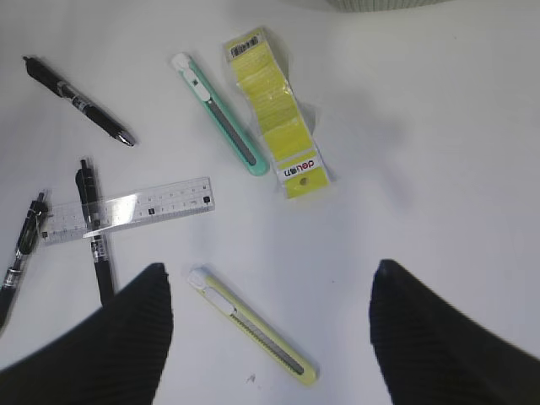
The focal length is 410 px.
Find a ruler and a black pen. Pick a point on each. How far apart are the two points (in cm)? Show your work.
Ruler: at (184, 198), depth ≈ 36.0 cm
Black pen: at (36, 69), depth ≈ 39.4 cm
Difference across the image ≈ 18.9 cm
Depth difference = 39.4 - 36.0 = 3.4 cm
Total distance = √(difference across the image² + depth difference²) = √(18.9² + 3.4²) = 19.2 cm
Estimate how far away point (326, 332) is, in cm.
32.6
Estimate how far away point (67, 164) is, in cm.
38.9
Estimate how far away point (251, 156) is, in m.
0.343
